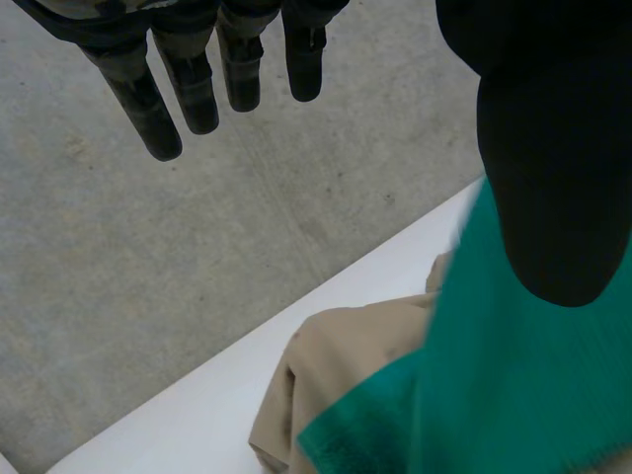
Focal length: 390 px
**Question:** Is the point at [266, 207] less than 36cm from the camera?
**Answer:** nope

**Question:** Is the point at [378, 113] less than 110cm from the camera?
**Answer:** yep

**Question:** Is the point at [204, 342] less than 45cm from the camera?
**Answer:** nope

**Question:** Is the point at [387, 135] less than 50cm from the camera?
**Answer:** nope

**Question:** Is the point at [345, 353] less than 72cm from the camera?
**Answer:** yep

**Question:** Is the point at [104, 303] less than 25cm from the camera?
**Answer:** nope

